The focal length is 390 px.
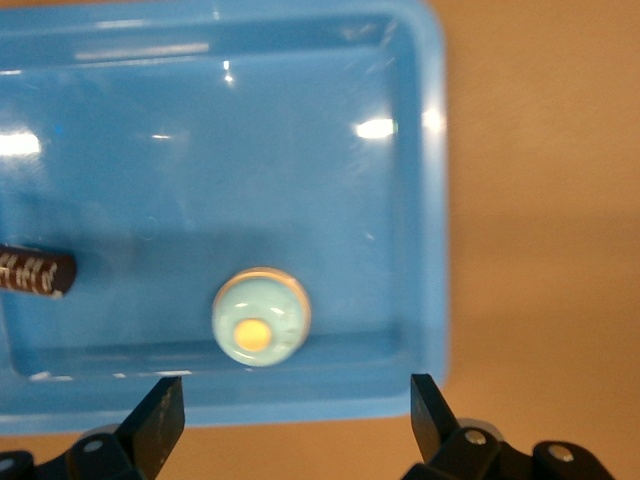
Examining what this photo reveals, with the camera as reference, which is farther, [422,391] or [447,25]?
[447,25]

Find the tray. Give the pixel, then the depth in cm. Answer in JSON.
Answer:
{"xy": [420, 180], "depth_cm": 23.3}

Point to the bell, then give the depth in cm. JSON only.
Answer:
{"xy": [261, 318], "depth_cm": 23.4}

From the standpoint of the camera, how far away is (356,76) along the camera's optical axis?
0.813ft

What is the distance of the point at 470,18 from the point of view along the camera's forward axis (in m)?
0.244

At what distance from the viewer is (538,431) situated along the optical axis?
28.8 cm

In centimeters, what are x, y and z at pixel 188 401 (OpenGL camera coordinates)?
(-9.1, -10.9, -26.2)

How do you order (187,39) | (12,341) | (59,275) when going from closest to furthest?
(187,39), (59,275), (12,341)

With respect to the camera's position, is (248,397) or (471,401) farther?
(471,401)

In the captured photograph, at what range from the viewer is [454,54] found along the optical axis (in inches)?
9.76

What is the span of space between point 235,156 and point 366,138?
3.44 inches

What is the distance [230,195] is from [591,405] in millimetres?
304

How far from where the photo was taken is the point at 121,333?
10.95 inches

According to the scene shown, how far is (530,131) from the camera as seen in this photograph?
0.836 feet

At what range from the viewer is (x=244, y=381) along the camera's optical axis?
0.272 meters

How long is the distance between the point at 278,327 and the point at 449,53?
205 millimetres

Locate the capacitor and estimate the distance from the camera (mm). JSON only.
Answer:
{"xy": [35, 273], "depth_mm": 249}

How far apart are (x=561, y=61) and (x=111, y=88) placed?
0.293 m

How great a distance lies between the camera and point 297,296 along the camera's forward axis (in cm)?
25.2

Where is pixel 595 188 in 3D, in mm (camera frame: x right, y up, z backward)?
(185, 36, -260)
